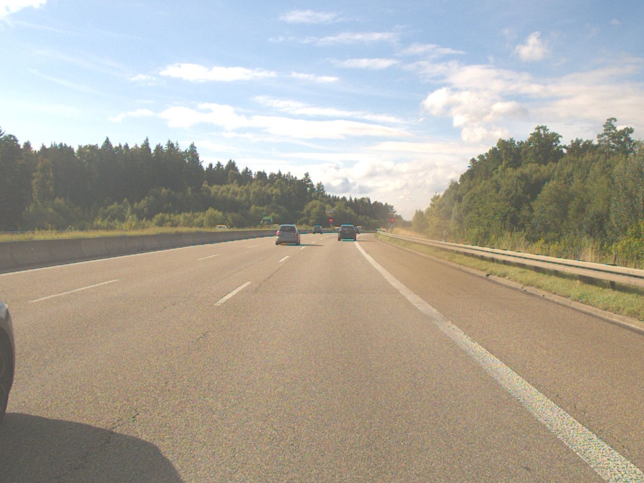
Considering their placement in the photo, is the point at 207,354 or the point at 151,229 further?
the point at 151,229

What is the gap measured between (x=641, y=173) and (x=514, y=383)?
6261 cm

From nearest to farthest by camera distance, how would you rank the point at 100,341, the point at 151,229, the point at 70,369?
the point at 70,369 < the point at 100,341 < the point at 151,229

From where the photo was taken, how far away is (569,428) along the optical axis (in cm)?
589

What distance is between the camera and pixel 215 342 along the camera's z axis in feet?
32.4

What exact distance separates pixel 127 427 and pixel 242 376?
7.04ft

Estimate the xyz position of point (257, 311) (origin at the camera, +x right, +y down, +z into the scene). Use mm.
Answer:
(-1143, 1178, 13474)

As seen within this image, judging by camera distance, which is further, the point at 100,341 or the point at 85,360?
the point at 100,341

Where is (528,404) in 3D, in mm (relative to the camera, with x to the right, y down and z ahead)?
(1784, 1351, 6543)

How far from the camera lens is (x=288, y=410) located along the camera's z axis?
6.33 meters

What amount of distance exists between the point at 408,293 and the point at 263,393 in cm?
1063

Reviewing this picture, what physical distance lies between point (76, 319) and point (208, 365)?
4670 millimetres

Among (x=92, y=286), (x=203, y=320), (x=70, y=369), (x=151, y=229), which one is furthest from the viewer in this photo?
(x=151, y=229)

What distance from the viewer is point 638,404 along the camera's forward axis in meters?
6.73

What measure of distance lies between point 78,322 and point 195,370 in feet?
15.0

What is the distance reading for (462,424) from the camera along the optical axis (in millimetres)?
5879

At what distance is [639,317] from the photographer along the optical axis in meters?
13.0

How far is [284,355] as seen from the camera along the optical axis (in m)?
8.94

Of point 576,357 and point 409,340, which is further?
point 409,340

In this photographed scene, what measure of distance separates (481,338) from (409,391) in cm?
374

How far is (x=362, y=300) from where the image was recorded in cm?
1554

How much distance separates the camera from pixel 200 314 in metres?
12.9

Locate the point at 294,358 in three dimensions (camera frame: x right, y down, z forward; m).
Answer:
(-0.31, 1.29, 8.78)
